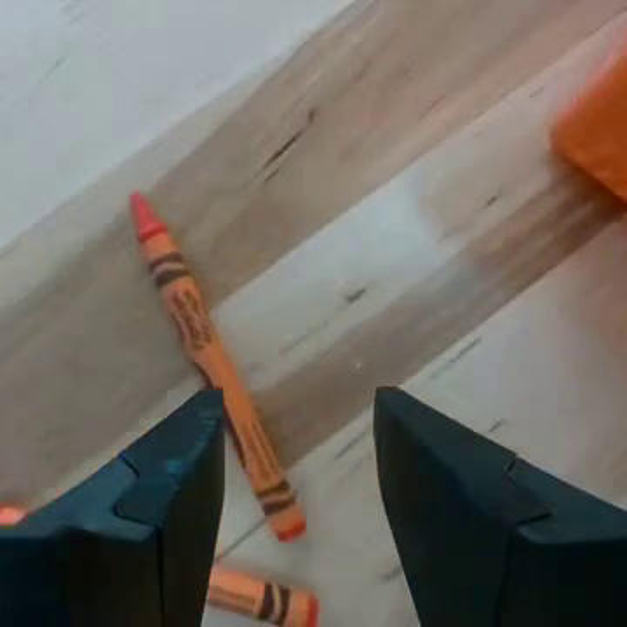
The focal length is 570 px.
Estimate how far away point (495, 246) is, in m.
0.15
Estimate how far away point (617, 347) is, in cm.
14.6
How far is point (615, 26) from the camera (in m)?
0.15
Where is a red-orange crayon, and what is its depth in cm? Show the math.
Position in the image: (171, 272)
Edge pixels: (133, 194), (295, 537)
Size in pixels = √((295 − 133)² + (537 − 194)²) = 379 px
Actual size ≈ 9.4 cm
Distance = focal length × actual size / size in pixels = 570 × 9.4 / 379 = 14.1 cm
